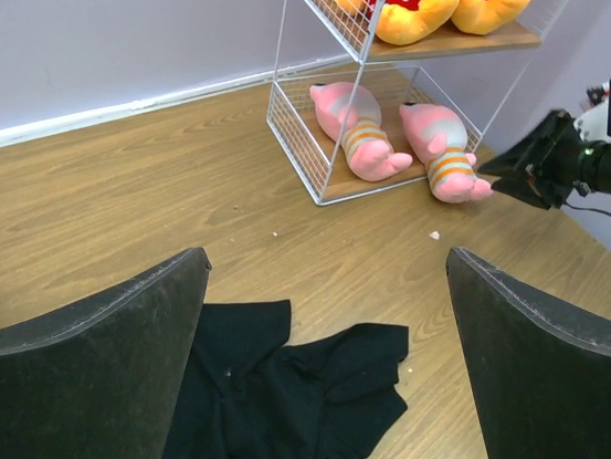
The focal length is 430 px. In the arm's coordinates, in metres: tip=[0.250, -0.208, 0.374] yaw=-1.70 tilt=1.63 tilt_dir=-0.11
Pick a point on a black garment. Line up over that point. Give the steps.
Black garment: at (260, 402)
Where the gripper would land: below the image
Offset right in the image ≈ 0.002 m
Offset up in the image ≈ 0.059 m
Image right, in the arm's axes = (cos(yaw), sin(yaw)) = (cos(-1.70), sin(-1.70)) = (-0.129, -0.992)
Image up, in the arm's axes = (-sin(yaw), cos(yaw)) = (0.992, -0.129)
Move = offset right × image right + offset up × image up = 0.002 × (-0.129, -0.992) + 0.059 × (0.992, -0.129) = (0.058, -0.010) m
New position = tip + move = (0.250, -0.208) + (0.058, -0.010) = (0.308, -0.218) m
Length of the move = √(0.058² + (-0.010)²) = 0.059 m
Lined up before the move (within 0.02 m)? 0.059 ≥ 0.02, so no
